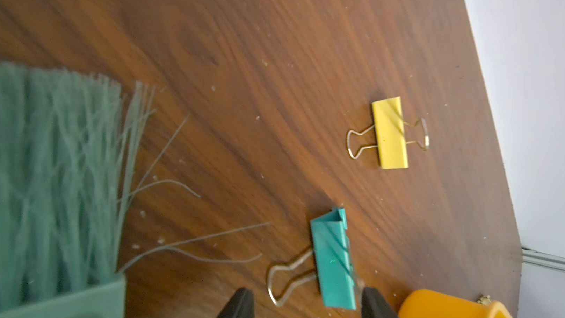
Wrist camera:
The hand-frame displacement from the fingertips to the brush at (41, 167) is 8 centimetres left, 5 centimetres up and 0 centimetres forward.
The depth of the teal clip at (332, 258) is 14 centimetres.
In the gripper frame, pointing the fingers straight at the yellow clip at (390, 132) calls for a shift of 7 centimetres right and 2 centimetres up.
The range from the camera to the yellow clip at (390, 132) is 18 centimetres.
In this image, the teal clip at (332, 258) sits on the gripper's right.
